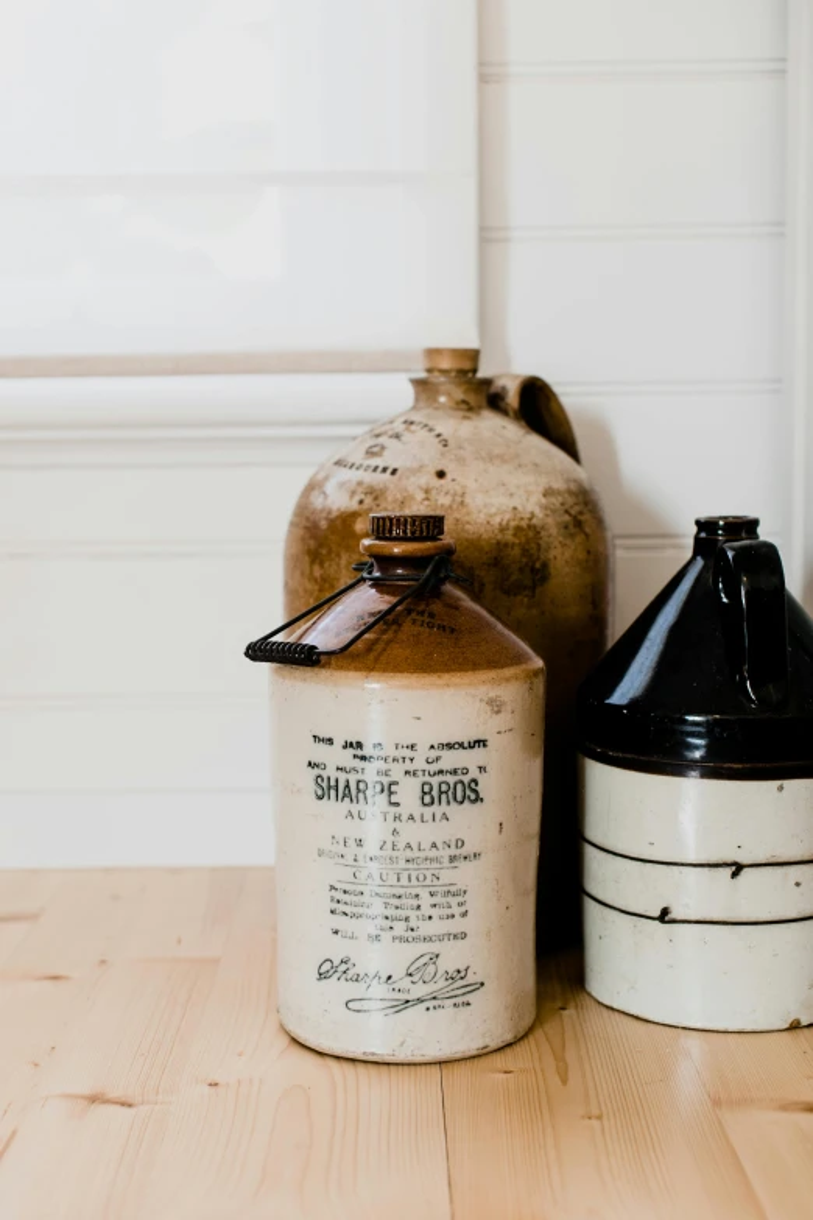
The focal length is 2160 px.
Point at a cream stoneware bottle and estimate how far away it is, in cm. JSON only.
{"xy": [405, 814], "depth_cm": 137.2}
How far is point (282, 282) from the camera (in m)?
1.805
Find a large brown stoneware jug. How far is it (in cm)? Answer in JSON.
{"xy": [496, 541], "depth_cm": 156.1}
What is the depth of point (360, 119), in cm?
178.7
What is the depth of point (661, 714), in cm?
144.3
